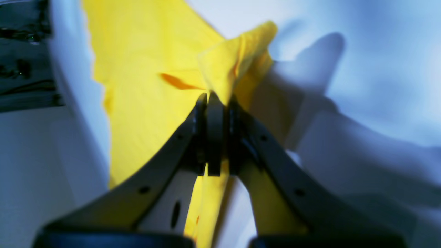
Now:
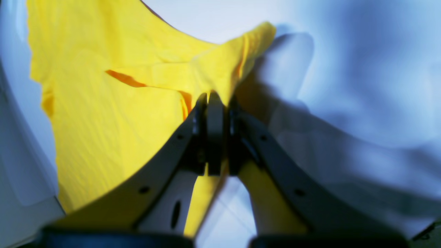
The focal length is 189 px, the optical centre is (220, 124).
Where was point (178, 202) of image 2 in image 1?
on the gripper
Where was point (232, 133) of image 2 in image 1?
on the gripper
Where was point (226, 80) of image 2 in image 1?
moved
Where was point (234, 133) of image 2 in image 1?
on the gripper
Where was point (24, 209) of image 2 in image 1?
hidden
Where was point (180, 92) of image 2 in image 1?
hidden
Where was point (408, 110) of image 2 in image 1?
out of view
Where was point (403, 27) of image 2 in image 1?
out of view
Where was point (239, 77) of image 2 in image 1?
moved
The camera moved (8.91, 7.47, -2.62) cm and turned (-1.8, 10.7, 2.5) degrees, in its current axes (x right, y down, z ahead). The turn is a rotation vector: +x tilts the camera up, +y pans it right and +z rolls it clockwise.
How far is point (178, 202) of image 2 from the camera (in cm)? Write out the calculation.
In image 1: it moves with the camera, so can't triangulate
Depth ≈ 7.3 cm
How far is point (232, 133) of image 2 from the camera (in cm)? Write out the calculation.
In image 1: it moves with the camera, so can't triangulate
Depth ≈ 9.0 cm
